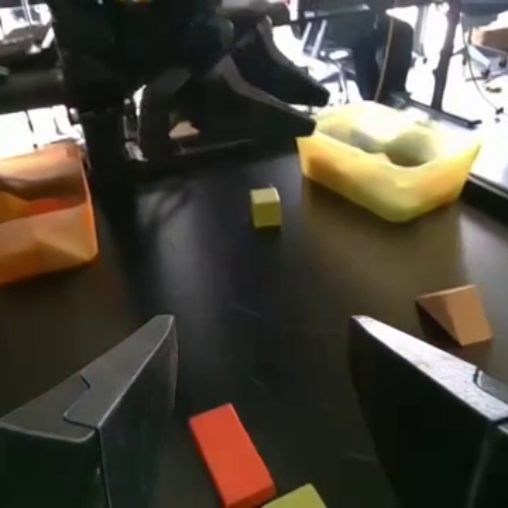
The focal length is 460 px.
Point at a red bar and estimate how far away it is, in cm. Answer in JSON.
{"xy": [225, 449], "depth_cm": 27.1}
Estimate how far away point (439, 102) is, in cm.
321.7
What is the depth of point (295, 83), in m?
0.327
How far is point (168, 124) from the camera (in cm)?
27.2
